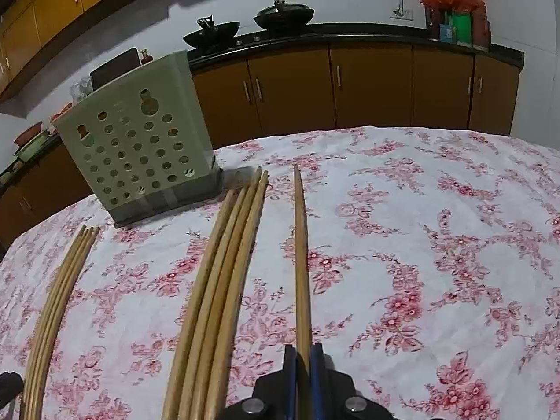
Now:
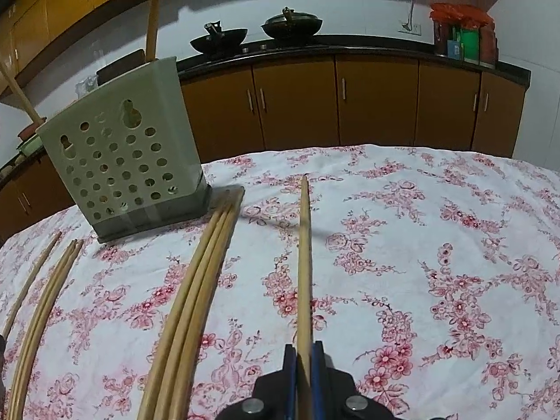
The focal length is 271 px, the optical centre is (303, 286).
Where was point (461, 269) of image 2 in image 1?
[459, 230]
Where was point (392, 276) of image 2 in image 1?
[397, 236]
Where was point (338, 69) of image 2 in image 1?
[332, 57]
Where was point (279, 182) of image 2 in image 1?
[287, 162]
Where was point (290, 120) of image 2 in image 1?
[288, 109]
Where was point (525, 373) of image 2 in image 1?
[525, 318]
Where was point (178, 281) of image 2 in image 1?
[200, 252]
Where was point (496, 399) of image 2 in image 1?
[501, 340]
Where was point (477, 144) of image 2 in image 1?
[473, 124]
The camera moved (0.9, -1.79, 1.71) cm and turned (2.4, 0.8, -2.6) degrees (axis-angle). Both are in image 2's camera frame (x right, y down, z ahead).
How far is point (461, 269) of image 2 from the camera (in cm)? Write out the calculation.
Same point in image 1: (459, 230)
Lens distortion: too large to triangulate
Depth ≈ 16.4 cm
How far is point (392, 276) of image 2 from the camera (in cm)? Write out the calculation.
Same point in image 1: (397, 236)
Lens distortion: too large to triangulate
Depth ≈ 16.5 cm
